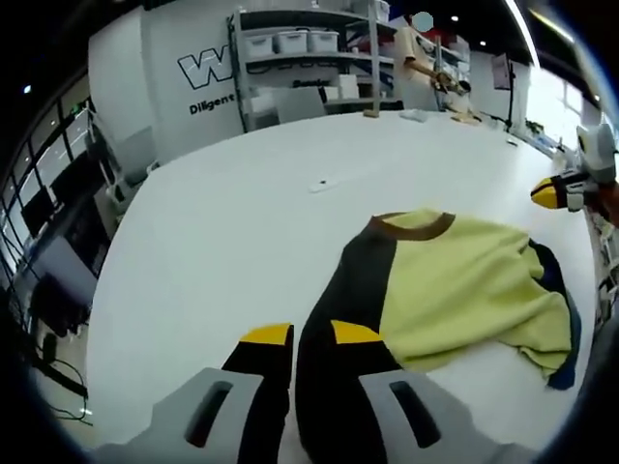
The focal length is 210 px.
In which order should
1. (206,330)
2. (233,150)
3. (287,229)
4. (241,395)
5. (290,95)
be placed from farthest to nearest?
(290,95)
(233,150)
(287,229)
(206,330)
(241,395)

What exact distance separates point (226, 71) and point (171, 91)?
652mm

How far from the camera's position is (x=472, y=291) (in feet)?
0.484

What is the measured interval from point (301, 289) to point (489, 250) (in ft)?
0.729

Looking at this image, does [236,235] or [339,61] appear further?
[339,61]

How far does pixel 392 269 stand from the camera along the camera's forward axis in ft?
0.642

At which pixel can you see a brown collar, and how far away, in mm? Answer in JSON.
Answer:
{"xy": [416, 234], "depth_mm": 223}

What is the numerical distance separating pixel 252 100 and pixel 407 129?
4.670 feet

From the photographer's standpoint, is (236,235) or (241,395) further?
(236,235)

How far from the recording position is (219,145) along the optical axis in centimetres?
67.9

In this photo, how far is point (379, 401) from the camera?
43mm

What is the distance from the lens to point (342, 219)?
10.91 inches

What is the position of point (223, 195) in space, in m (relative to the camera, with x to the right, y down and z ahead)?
(-0.173, -0.069, 0.363)

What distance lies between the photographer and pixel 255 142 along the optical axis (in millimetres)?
620

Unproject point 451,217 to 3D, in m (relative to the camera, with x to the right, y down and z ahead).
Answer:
(0.177, -0.018, 0.223)

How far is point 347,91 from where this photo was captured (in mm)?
1877

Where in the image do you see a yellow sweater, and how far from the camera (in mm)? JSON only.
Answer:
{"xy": [455, 290], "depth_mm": 154}

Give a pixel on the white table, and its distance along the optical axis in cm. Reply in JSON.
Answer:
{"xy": [222, 242], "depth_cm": 26.5}

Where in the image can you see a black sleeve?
(353,319)

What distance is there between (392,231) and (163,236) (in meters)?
0.360

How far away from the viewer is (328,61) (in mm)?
2009
